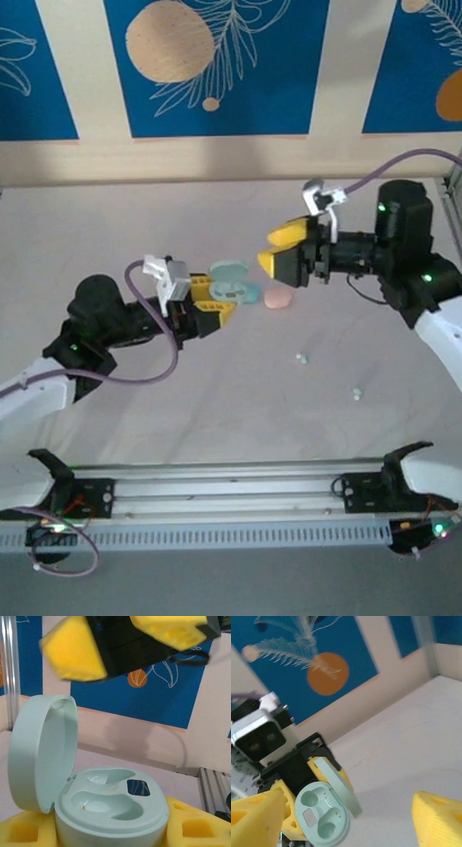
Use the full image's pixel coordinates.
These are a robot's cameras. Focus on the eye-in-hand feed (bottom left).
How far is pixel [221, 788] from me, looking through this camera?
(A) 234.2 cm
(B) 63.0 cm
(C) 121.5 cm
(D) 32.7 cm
(B)
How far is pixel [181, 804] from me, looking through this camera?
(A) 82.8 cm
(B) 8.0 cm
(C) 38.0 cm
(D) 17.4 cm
(B)
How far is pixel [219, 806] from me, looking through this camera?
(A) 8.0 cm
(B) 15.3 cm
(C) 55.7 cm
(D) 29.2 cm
(C)
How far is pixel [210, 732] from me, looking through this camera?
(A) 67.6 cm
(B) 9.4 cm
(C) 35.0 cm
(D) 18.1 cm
(A)
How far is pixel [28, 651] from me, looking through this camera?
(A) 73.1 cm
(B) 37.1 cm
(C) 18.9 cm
(A)
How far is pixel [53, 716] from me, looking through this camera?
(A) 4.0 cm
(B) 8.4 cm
(B)
